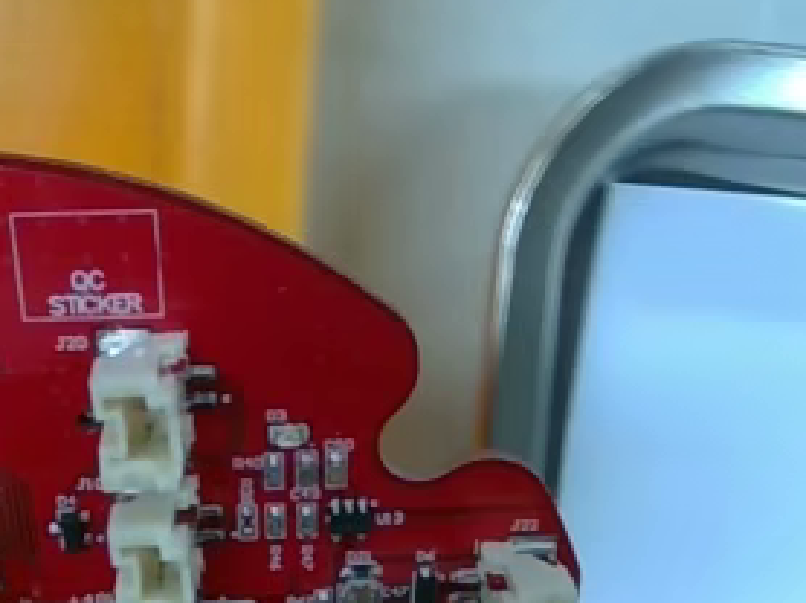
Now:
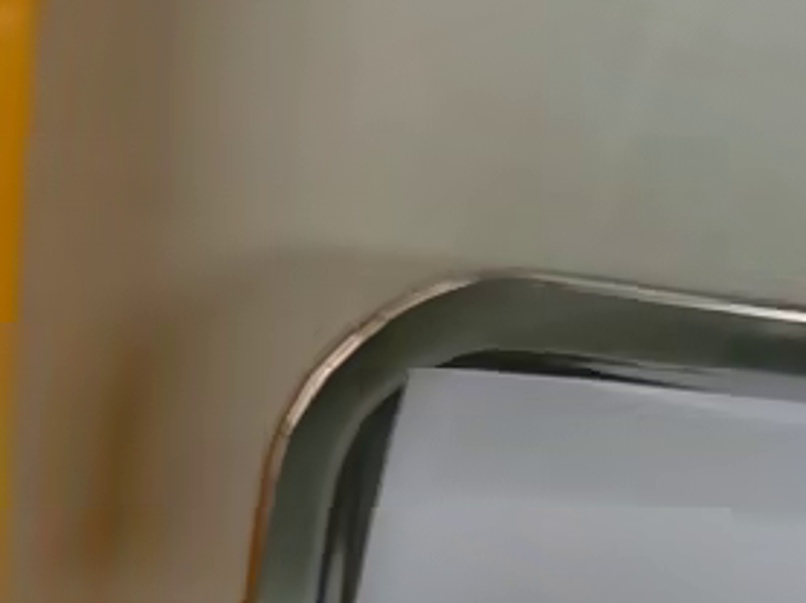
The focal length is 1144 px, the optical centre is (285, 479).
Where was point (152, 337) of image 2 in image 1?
[360, 171]
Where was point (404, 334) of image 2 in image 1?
[613, 100]
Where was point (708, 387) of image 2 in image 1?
out of view
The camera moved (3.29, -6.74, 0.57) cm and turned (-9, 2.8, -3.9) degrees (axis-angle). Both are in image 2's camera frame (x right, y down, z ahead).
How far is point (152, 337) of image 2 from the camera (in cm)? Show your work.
Match in image 1: (360, 171)
Lens distortion: small
With the camera's turn undone = (360, 171) rotated by (9, -2.8, 3.9) degrees = (335, -26)
Shift in y = -26 - 337 = -363 px
Pixels from centre = -26 - 479 = -505 px
Depth = (focal length * move down - pixels from centre * move ahead) / shift = (1144 * (-6.74) - (-505) * 0.57) / (-363) = (-7710.56 - (-287.85)) / (-363) = -7422.71 / (-363) = 20.4 cm
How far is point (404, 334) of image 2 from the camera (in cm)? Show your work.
Match in image 1: (613, 100)
Lens distortion: small
With the camera's turn undone = (613, 100) rotated by (9, -2.8, 3.9) degrees = (605, -82)
Shift in y = -82 - 334 = -416 px
Pixels from centre = -82 - 479 = -561 px
Depth = (focal length * move down - pixels from centre * move ahead) / shift = (1144 * (-6.74) - (-561) * 0.57) / (-416) = (-7710.56 - (-319.77)) / (-416) = -7390.79 / (-416) = 17.8 cm
